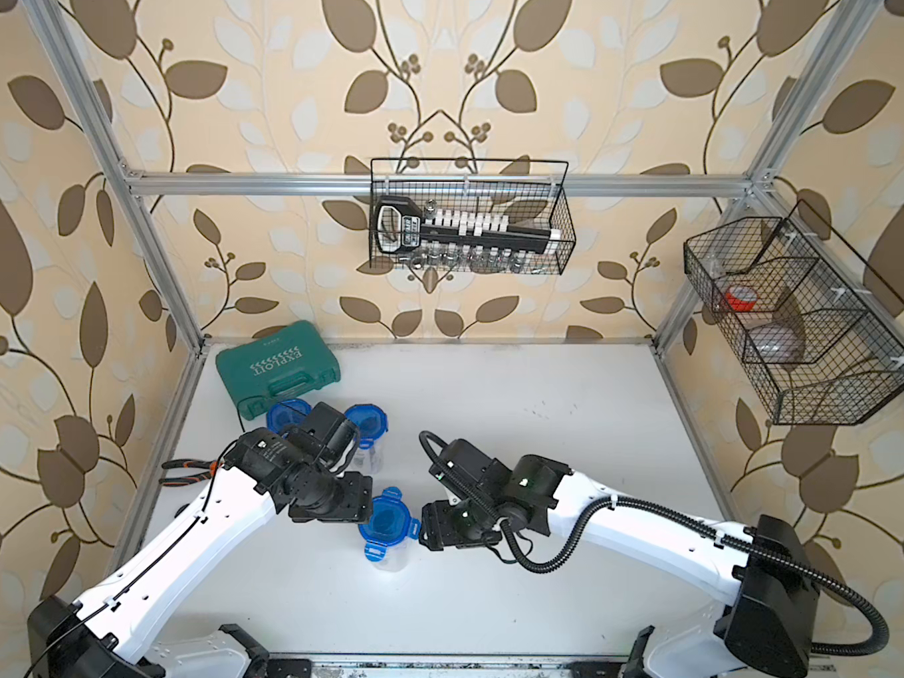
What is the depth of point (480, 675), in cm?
77.1
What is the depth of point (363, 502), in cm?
67.9
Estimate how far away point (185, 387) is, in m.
1.22
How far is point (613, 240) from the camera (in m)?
1.05
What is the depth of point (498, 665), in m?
0.79
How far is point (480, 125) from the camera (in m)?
0.88
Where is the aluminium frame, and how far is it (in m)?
(137, 191), 0.952 m
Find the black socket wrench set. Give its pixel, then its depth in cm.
(434, 236), 87.3 cm
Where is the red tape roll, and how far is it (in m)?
(740, 298), 0.827 m
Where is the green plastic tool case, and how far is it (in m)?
(294, 361), 1.132 m
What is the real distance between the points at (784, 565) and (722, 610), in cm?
13.0
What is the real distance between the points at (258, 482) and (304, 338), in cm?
76.6
